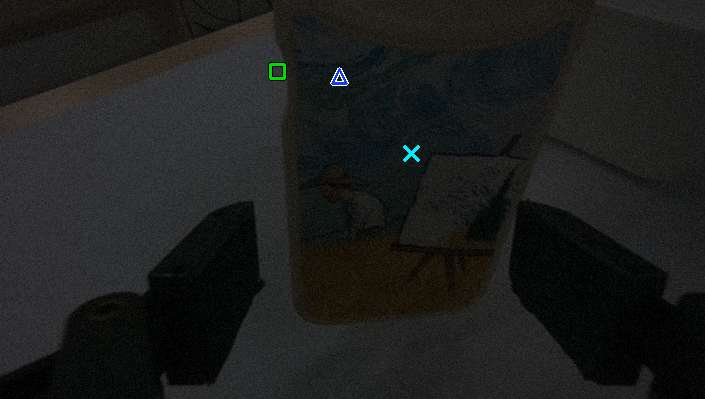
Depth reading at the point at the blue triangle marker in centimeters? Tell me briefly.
Approximately 9.6 centimeters.
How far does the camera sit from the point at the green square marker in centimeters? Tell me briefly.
Approximately 35.4 centimeters.
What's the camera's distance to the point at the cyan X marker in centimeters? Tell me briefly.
It's roughly 11.2 centimeters from the lens.
